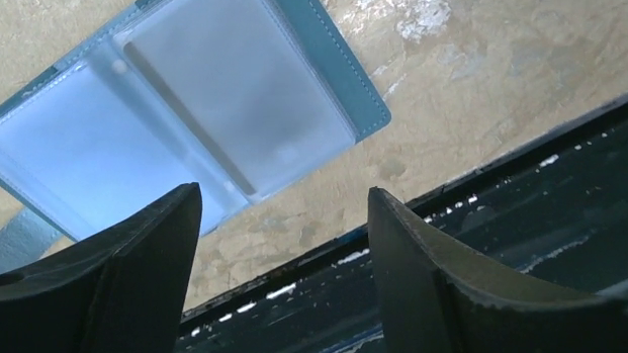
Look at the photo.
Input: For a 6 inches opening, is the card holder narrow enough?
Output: yes
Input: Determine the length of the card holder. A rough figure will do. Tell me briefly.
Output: Approximately 6 inches.
